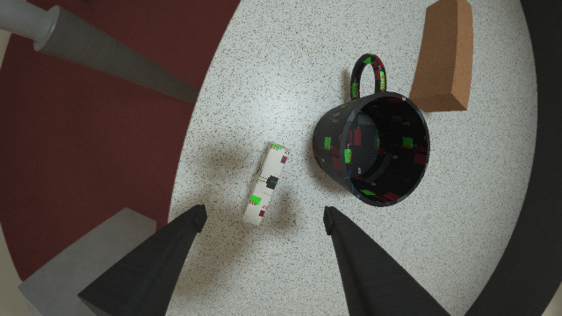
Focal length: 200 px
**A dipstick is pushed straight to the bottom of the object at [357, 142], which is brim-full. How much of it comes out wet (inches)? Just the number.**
3

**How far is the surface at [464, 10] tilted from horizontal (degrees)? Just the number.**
0

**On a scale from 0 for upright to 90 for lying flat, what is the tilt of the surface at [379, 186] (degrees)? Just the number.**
1

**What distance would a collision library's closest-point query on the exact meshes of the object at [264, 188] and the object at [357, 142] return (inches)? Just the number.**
1

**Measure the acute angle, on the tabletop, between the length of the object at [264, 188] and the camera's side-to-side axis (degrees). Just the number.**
68

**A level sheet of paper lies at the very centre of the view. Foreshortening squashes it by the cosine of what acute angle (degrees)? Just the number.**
10

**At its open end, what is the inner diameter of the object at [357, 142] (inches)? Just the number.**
3

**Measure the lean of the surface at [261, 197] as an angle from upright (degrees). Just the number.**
90

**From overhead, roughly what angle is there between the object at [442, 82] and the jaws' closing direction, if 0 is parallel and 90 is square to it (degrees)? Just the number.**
67

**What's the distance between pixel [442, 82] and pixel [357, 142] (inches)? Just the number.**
5

